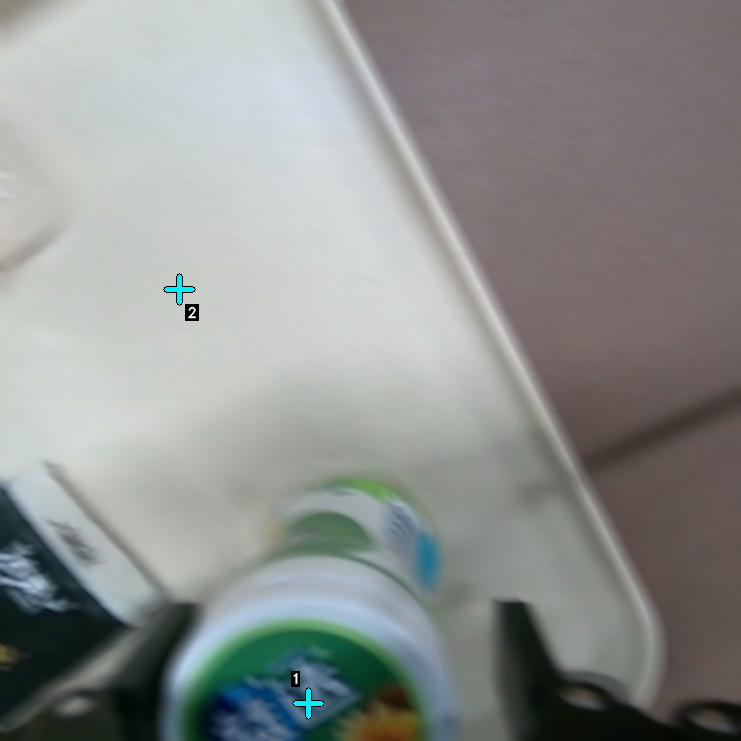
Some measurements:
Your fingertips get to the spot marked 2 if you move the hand 0.053 m to the left, 0.078 m up and 0.047 m forward.
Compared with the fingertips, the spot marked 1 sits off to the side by 0.005 m to the left.
